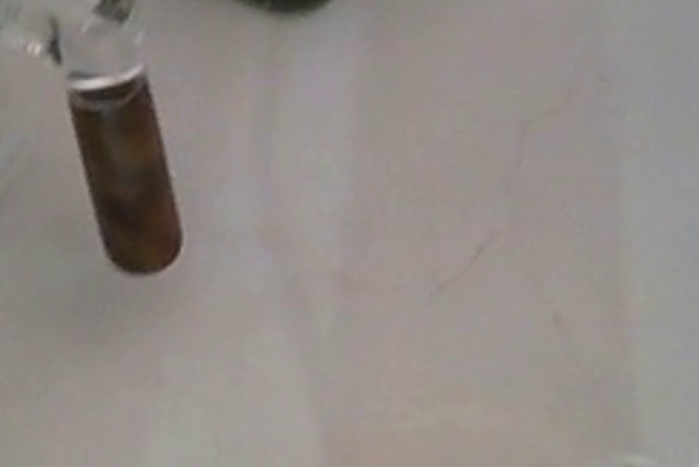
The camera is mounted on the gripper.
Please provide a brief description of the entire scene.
A brown, rounded cylindrical object with a clear, shiny piece at its upper end appears at the upper left. Behind it is a pale grey surface with faint creases and thin dark lines. Part of a dark object is visible at the top edge.
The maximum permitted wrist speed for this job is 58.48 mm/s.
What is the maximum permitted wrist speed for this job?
58.48 mm/s
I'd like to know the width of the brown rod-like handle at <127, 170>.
roughly 2.1 centimetres
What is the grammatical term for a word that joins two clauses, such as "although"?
A conjunction
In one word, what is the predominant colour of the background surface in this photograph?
Grey
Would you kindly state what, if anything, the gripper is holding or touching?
It is not clear from this photograph whether the gripper is holding or touching anything.
